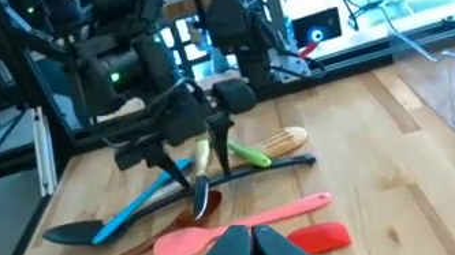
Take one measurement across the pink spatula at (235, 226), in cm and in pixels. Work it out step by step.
Actual size ~ 21.0 cm
Edge pixels: (153, 254), (331, 195)
Size in pixels = sqrt((331 - 153)**2 + (254 - 195)**2) = 188 px
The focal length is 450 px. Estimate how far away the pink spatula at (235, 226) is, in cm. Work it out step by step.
Distance = focal length * actual size / size in pixels = 450 * 21.0 / 188 = 50.3 cm
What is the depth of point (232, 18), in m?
0.663
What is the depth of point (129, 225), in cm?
55.5
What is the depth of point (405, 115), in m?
0.587
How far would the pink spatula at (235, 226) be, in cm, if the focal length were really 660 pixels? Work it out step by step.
Distance = focal length * actual size / size in pixels = 660 * 21.0 / 188 = 73.7 cm
